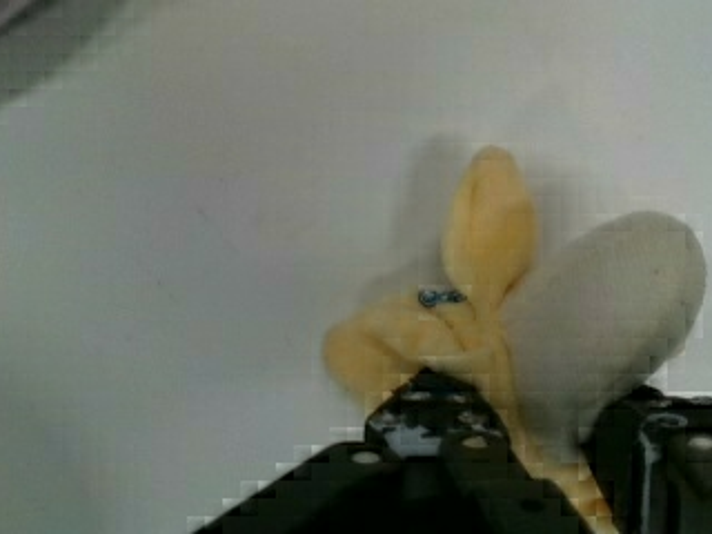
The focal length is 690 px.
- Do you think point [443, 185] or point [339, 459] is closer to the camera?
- point [339, 459]
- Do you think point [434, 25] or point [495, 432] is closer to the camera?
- point [495, 432]
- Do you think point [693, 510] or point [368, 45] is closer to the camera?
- point [693, 510]
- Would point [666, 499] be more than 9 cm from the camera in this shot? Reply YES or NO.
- YES
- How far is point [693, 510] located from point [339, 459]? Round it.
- 6 cm
